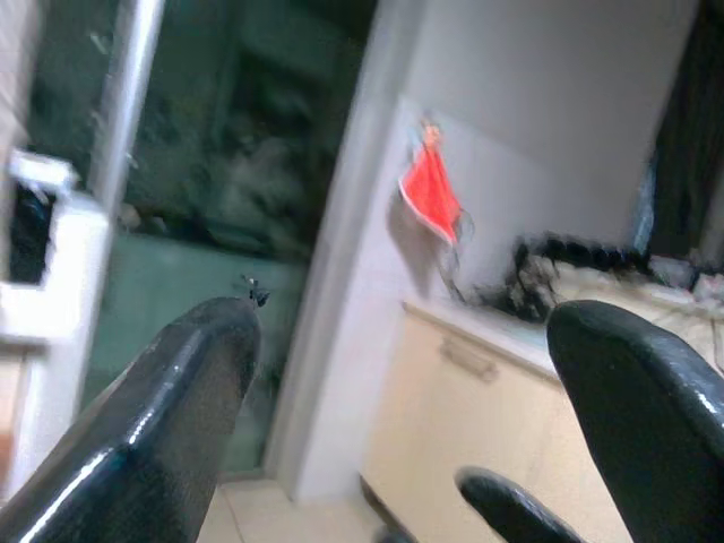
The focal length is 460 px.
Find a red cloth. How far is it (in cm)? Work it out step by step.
Location: (425, 189)
Opposite edges: (415, 159), (447, 241)
Apparent size = √((447 - 415)² + (241 - 159)²) = 88 px
Actual size ≈ 22.8 cm
Depth = focal length × actual size / apparent size = 460 × 22.8 / 88 = 119.2 cm
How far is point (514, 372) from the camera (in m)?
1.053
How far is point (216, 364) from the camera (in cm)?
7.6
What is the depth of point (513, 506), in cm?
17.1
